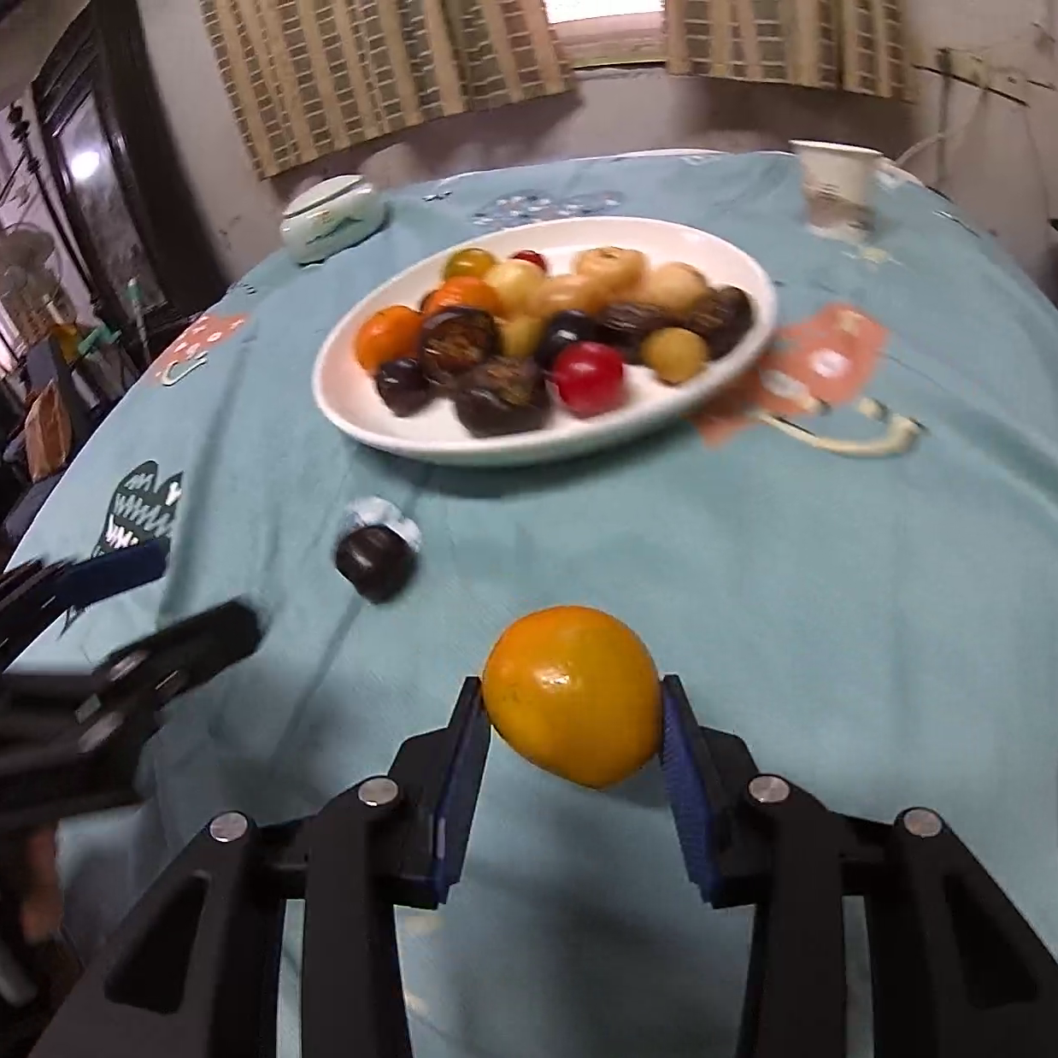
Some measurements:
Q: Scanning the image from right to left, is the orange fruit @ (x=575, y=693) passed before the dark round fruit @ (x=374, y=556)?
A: yes
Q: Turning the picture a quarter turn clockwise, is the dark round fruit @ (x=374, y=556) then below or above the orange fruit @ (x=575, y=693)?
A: above
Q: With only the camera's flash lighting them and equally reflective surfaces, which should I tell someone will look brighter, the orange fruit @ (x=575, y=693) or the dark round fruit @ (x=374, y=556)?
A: the orange fruit
